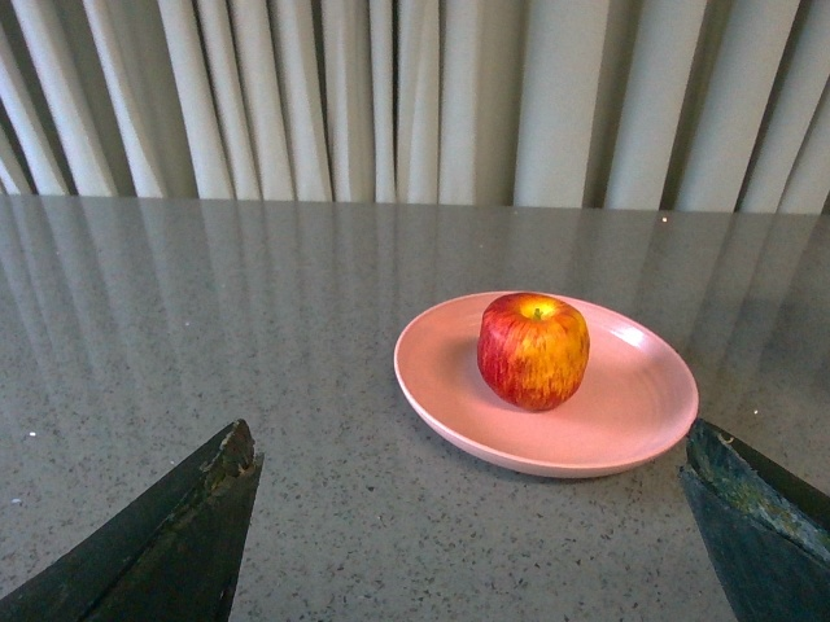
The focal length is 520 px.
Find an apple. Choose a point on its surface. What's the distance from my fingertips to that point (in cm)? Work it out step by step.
Where the fingertips would meet: pixel (459, 427), depth: about 10.2 cm
Apple: pixel (534, 342), depth: about 29.6 cm
Ahead = object depth - fingertip depth = 29.6 - 10.2 = 19.4 cm
Right of the fingertips: about 6.0 cm
Down from the fingertips: about -0.7 cm
Straight-line distance = sqrt(ahead^2 + right^2 + down^2) = sqrt(19.4^2 + 6.0^2 + (-0.7)^2) = 20.3 cm
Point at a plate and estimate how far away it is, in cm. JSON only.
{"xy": [632, 408], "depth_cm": 33.0}
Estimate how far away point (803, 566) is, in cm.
7.2
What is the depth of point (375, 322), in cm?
43.7
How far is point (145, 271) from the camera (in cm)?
51.8
